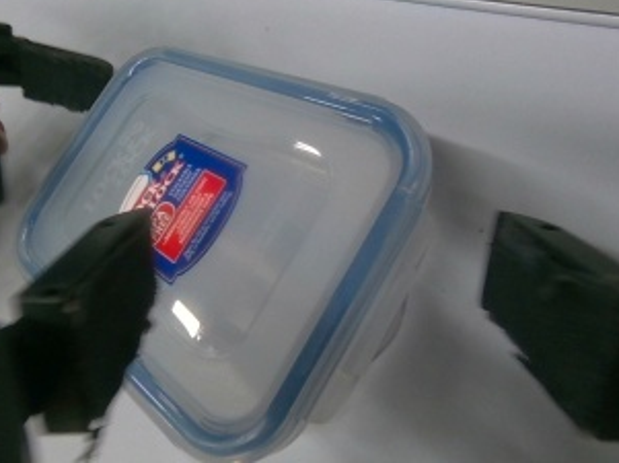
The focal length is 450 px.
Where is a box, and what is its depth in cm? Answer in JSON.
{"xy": [239, 247], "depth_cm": 10.8}
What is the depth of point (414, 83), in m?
0.165
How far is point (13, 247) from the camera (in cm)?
24.0
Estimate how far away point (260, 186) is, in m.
0.113
